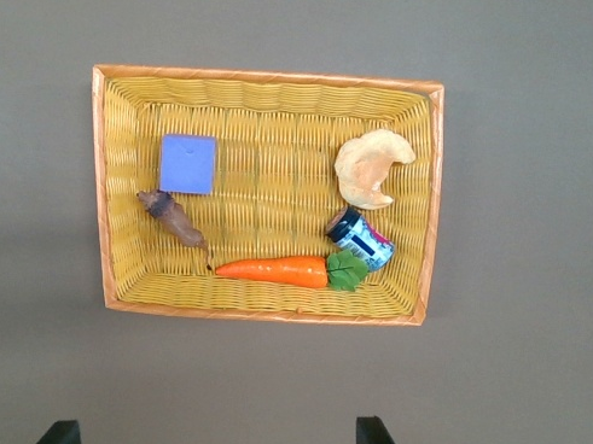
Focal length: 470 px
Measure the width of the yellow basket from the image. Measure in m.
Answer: 0.392
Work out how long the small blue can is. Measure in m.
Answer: 0.082
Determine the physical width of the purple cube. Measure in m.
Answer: 0.062
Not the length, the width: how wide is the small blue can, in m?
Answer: 0.037
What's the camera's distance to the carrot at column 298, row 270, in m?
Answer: 0.589
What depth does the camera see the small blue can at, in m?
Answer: 0.563
